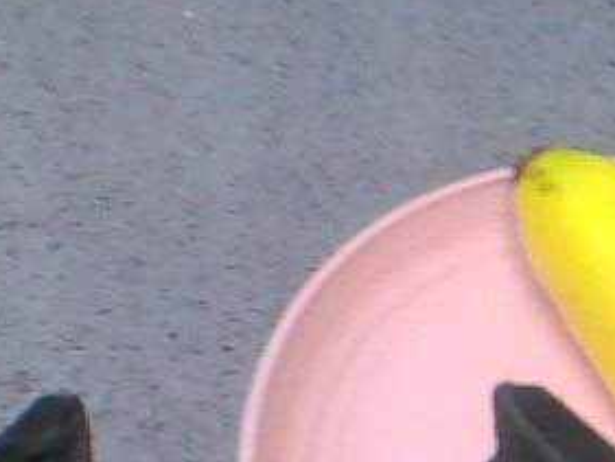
I need to know: is the spot at pixel (609, 421) over 40 cm from the camera? (Y/N) N
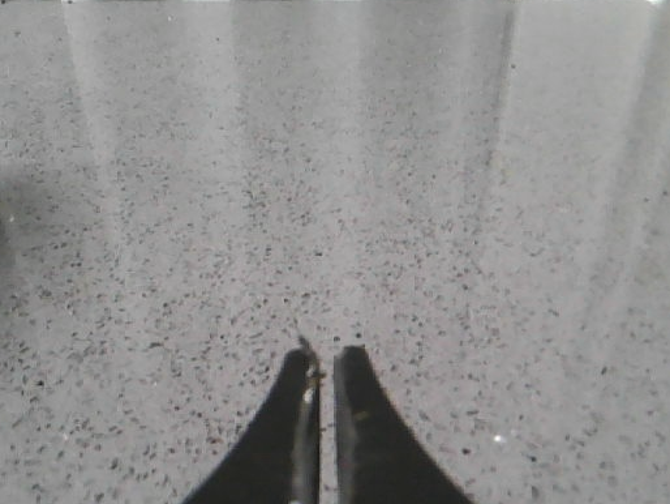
I need to know: is the spot at pixel (274, 82) over 18 cm from the camera? (Y/N) Y
